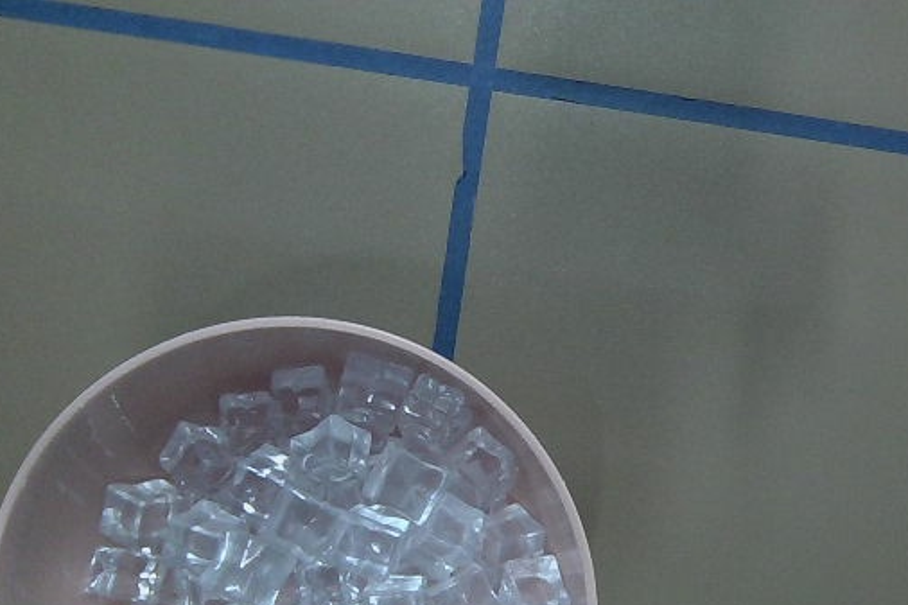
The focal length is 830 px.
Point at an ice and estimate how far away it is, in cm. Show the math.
Pixel: (137, 508)
Edges: (135, 545), (143, 481)
Size in the image = √((143 - 135)² + (545 - 481)²) = 64 px
Physical size ≈ 2.5 cm
Distance = focal length · physical size / size in the image = 830 · 2.5 / 64 = 32.4 cm
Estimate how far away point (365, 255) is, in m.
0.369
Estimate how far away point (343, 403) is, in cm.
31.1
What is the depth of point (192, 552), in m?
0.317
